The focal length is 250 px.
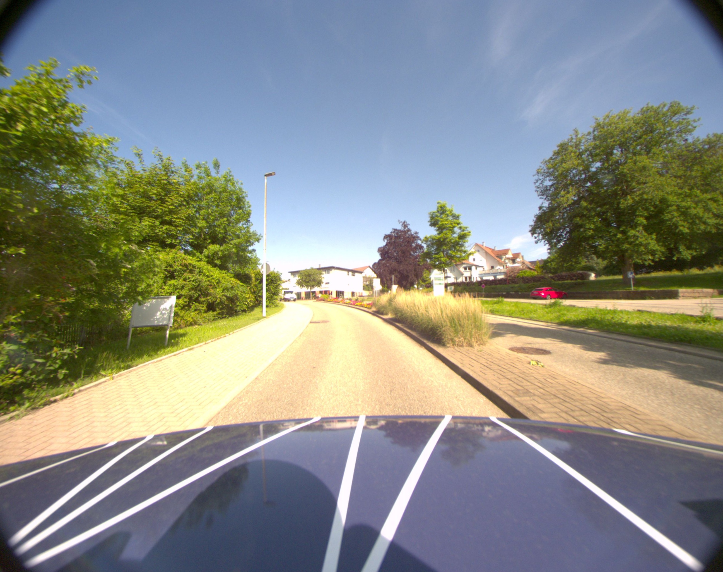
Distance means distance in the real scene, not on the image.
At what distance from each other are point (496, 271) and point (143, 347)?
6595 cm

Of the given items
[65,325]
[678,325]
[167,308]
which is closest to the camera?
[65,325]

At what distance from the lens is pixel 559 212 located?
31551mm

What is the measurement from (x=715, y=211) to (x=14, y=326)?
134ft

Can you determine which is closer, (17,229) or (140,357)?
(17,229)

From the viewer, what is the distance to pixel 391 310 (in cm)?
1331

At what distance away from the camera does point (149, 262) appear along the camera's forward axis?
5356mm

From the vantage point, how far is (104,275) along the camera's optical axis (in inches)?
212

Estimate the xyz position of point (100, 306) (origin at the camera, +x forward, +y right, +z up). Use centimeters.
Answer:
(498, -514, -35)

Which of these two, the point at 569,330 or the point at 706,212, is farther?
the point at 706,212

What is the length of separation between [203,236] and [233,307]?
407 cm

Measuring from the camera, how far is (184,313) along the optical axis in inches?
389

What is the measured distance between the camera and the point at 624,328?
7.53 meters

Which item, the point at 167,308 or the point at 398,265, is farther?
the point at 398,265

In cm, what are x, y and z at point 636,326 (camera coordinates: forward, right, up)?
(777, 837, -116)

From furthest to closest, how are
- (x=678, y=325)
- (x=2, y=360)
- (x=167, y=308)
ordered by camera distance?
(x=678, y=325), (x=167, y=308), (x=2, y=360)

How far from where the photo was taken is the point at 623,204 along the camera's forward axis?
80.4ft

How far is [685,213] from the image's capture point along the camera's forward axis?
21.9 m

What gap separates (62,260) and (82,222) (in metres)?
0.71

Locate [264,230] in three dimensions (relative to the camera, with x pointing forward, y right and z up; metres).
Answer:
(13.15, -5.11, 3.01)

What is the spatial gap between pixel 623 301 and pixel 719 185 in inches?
493

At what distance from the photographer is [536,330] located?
908cm

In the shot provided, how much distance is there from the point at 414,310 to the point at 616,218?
114 ft
